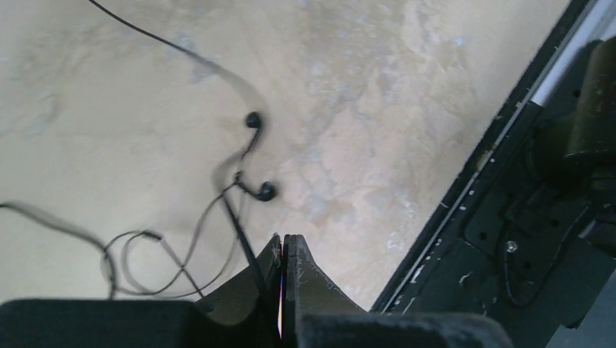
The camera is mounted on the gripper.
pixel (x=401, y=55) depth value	316 mm
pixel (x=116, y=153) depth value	331 mm
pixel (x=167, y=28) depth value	341 mm
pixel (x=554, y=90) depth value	295 mm
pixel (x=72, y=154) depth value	335 mm
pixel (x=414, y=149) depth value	305 mm
